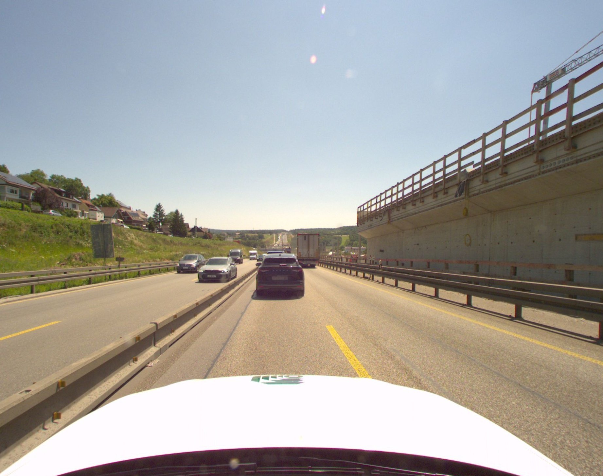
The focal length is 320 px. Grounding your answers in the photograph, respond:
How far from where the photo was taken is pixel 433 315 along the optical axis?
8.19 m

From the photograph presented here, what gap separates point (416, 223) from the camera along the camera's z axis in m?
22.3

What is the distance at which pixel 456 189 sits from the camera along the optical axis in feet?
53.0

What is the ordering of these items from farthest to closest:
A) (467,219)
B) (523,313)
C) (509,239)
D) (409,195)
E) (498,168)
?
1. (409,195)
2. (467,219)
3. (509,239)
4. (498,168)
5. (523,313)

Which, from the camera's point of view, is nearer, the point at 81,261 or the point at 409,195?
the point at 409,195

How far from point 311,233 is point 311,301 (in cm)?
2671

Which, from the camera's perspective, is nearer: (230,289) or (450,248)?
(230,289)

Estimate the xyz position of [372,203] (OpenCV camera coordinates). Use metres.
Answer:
(6.33, -3.05, 30.06)

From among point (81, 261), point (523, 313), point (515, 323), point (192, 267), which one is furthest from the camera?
point (81, 261)

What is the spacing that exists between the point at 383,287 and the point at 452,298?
12.8 feet

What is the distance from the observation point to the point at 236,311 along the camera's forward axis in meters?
8.48

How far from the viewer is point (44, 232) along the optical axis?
3730cm

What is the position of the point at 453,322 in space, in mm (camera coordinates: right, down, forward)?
(3373, 1889, 7371)

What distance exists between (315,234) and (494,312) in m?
31.1

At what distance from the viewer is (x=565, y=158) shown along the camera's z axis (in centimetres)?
1036

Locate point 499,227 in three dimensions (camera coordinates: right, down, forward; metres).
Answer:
(8.56, -0.42, 14.79)

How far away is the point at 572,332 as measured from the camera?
661 cm

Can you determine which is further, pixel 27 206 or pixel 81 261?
pixel 27 206

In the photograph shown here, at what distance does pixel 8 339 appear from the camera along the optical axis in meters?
2.99

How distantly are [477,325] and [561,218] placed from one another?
7.24m

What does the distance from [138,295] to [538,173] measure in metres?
14.7

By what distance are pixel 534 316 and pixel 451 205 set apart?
925 centimetres

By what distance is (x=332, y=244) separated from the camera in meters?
60.6
